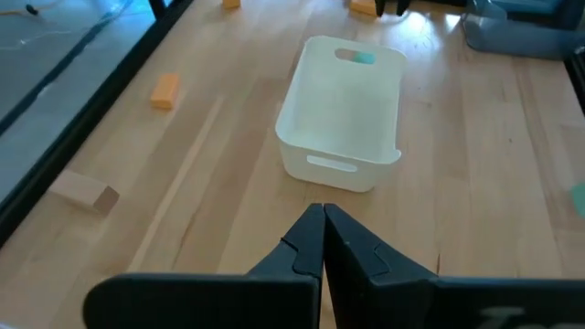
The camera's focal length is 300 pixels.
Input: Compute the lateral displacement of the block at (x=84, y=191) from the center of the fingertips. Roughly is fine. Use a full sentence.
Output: The arm's lateral step to align the jaws with the block at (x=84, y=191) is 25 centimeters left.
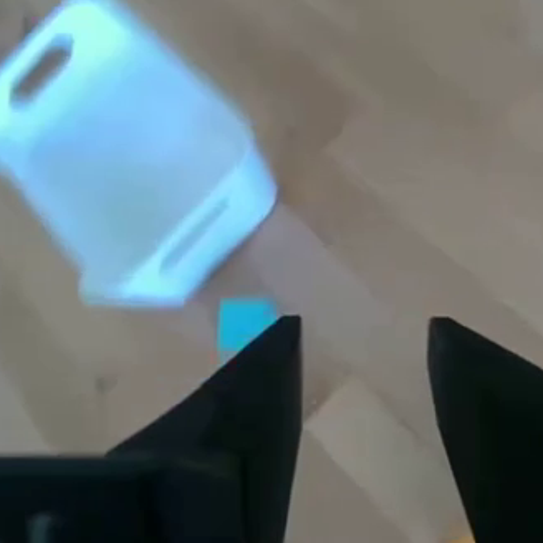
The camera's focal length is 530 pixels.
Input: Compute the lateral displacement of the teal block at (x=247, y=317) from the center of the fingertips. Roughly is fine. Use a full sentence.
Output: The arm's lateral step to align the jaws with the teal block at (x=247, y=317) is 6 centimeters left.
